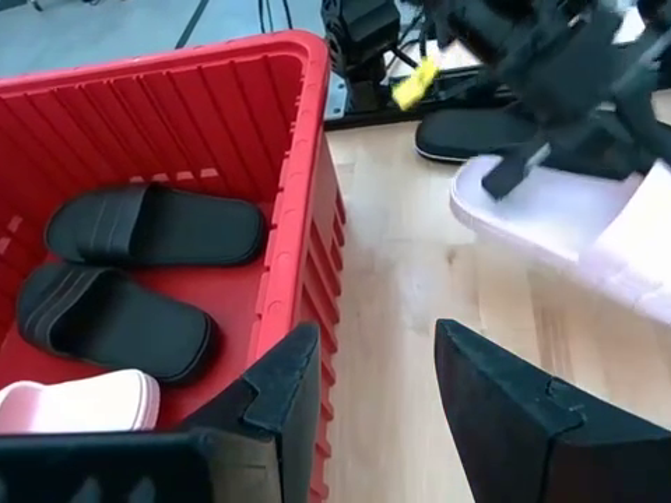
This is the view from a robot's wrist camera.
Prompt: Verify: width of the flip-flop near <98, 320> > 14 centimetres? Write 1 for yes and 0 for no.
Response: 0

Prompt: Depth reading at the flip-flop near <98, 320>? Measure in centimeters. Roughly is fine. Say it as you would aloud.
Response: forty-seven centimetres

